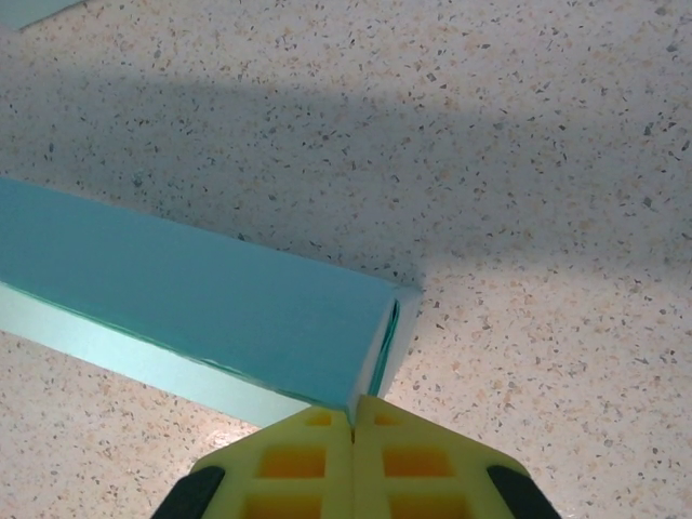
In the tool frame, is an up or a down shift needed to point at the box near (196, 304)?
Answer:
up
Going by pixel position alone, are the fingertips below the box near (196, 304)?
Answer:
yes
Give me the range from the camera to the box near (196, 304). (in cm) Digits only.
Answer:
9.0
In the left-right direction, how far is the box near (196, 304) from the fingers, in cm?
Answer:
3.4 to the left
